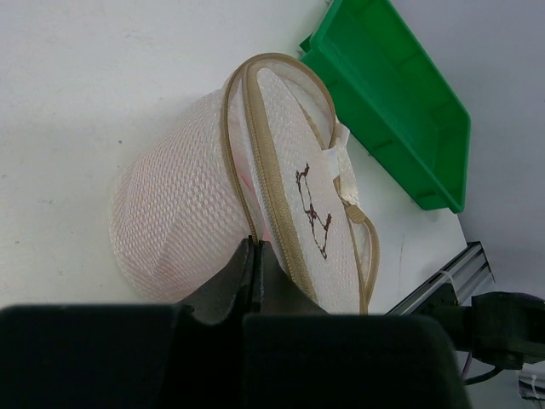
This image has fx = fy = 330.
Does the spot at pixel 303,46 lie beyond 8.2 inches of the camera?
yes
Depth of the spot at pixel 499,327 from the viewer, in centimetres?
about 40.3 centimetres
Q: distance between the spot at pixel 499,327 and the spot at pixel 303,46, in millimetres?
about 437 millimetres
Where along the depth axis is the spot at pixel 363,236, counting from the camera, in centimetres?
about 25.5 centimetres
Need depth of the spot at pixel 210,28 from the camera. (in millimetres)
about 381 millimetres
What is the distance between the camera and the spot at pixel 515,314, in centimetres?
about 40.1 centimetres
